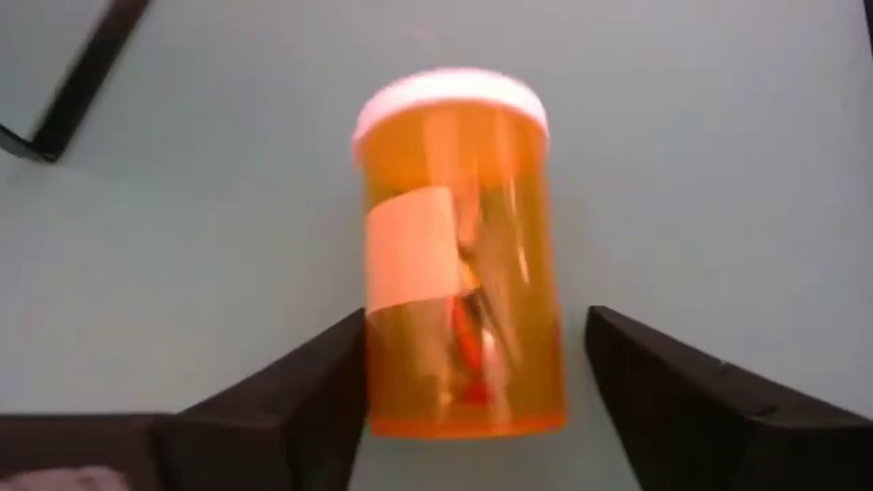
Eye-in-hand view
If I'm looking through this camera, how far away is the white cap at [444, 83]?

3.5 inches.

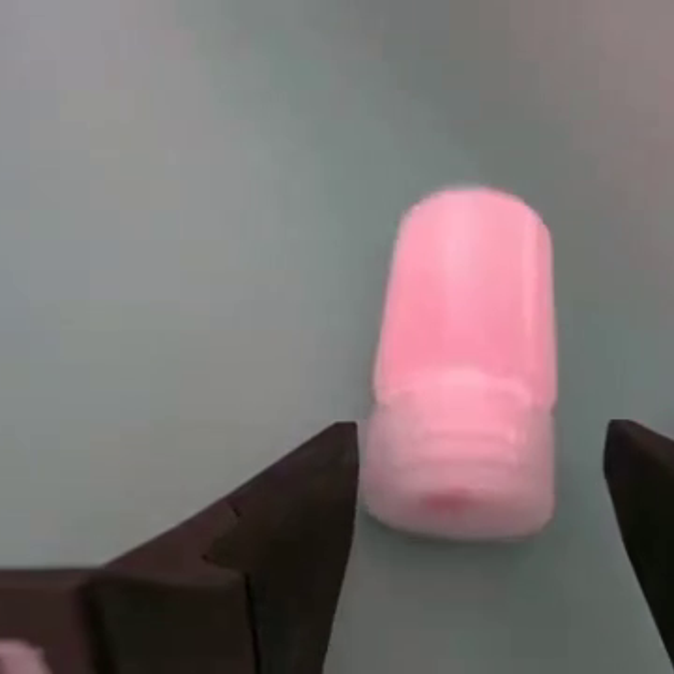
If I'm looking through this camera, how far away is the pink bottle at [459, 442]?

3.9 inches.

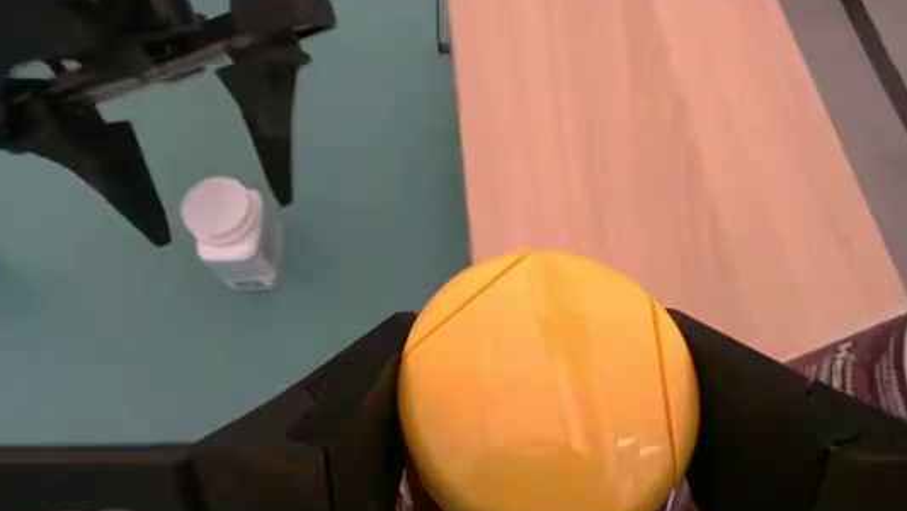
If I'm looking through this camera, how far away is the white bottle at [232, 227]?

12.5 inches.

